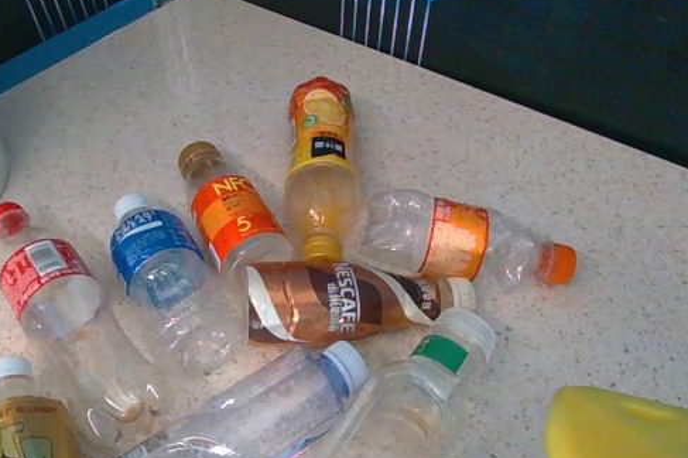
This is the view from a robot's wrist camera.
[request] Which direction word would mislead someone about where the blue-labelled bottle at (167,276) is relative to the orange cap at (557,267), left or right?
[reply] Right
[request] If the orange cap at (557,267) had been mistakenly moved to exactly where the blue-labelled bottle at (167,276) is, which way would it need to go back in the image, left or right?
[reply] Right
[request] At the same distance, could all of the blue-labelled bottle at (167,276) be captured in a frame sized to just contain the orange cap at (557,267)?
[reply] No
